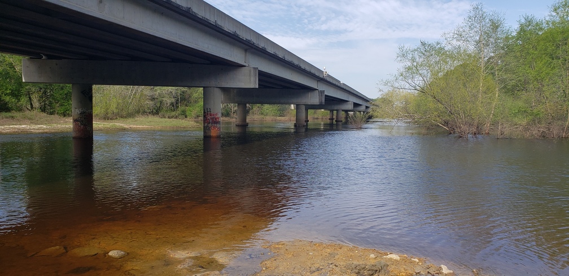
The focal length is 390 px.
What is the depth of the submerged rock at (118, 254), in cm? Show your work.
Opposite edges: (107, 254), (127, 254)
Actual size ≈ 32.5 cm
Size in pixels = 127 - 107 = 20 px
Depth = focal length × actual size / size in pixels = 390 × 32.5 / 20 = 633.8 cm
